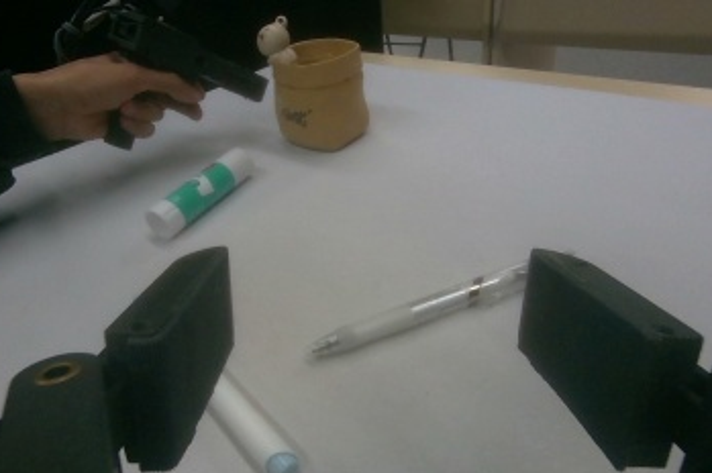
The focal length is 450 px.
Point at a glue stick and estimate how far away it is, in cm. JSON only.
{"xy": [196, 196], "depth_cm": 32.8}
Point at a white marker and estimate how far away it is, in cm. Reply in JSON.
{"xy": [245, 423], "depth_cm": 18.6}
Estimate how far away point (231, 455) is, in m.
0.18
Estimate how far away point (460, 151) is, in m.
0.36
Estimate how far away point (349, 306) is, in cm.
23.9
